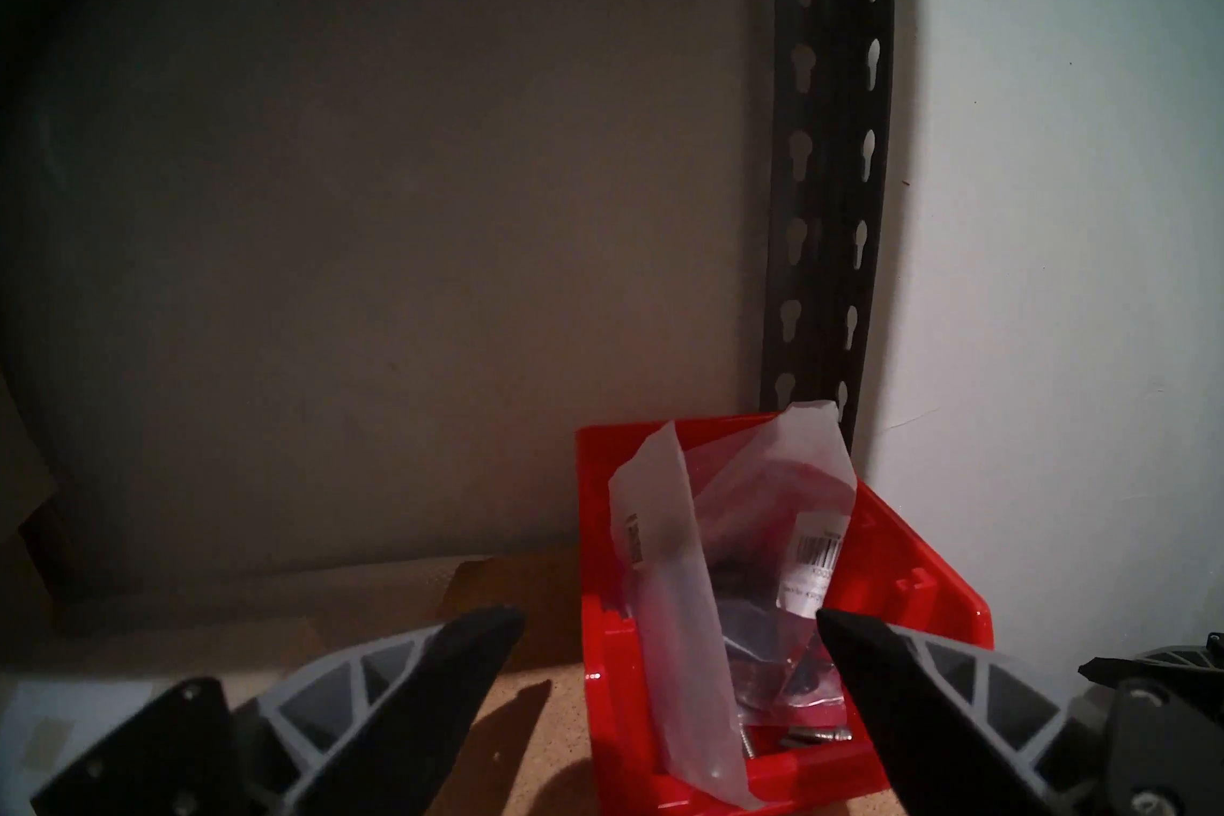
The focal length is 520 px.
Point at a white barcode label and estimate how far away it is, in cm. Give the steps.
Location: (816, 543)
Endpoints: (794, 613), (824, 512)
Apparent size = √((824 − 794)² + (613 − 512)²) = 105 px
Physical size ≈ 3.2 cm
Depth = focal length × physical size / apparent size = 520 × 3.2 / 105 = 15.8 cm
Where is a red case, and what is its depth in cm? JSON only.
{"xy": [887, 576], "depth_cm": 16.3}
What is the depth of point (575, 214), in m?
0.23
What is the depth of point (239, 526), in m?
0.26
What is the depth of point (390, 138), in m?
0.20
